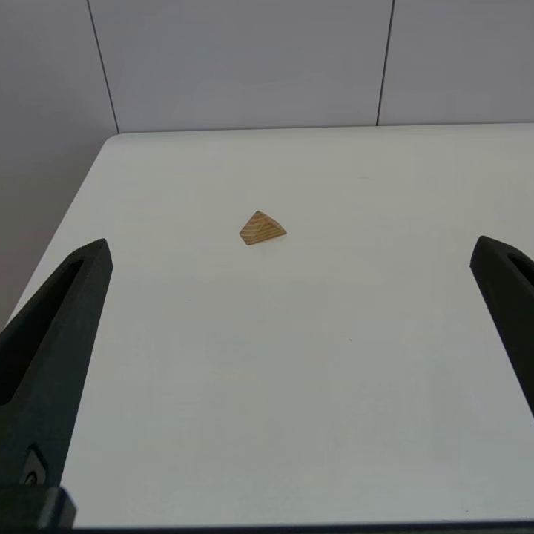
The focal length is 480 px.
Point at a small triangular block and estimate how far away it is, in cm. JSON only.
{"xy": [262, 228], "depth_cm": 53.0}
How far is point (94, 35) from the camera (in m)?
0.642
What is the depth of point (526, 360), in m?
0.098
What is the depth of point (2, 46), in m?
0.652
